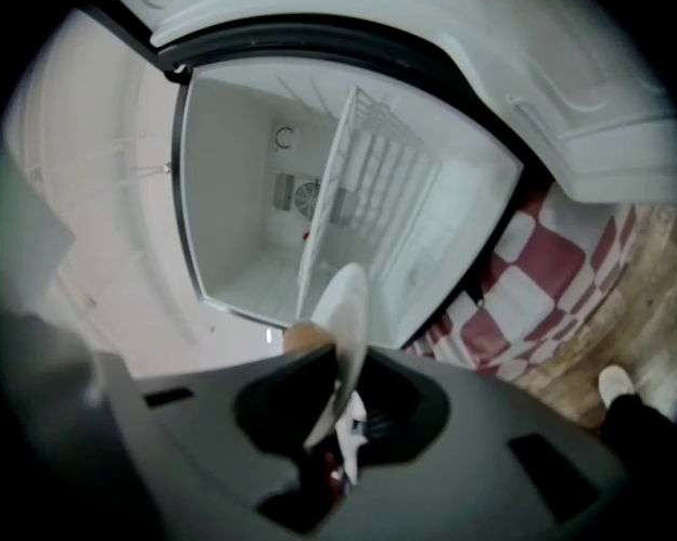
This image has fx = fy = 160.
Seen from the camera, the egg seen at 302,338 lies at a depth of 0.124 m.
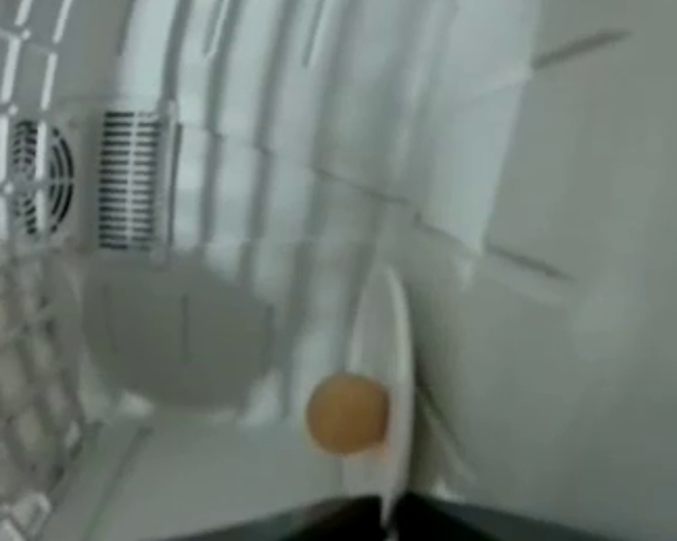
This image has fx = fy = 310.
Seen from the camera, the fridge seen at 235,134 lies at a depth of 0.185 m.
